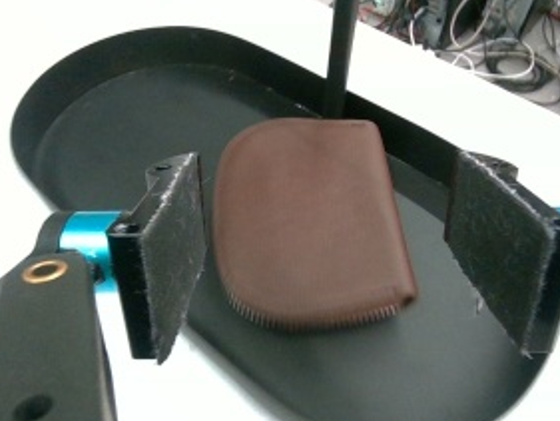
how far away is the pouch located at x=309, y=220 from the camera in this shot
Measure in centimetres. 19.0
What's the distance from my viewpoint to the spot at x=453, y=310, in centimetres? 19.4
Which is at less depth: the spot at x=64, y=48 or the spot at x=287, y=396? spot at x=287, y=396
Depth to the spot at x=401, y=74, please. Measure in centimetres. 32.4
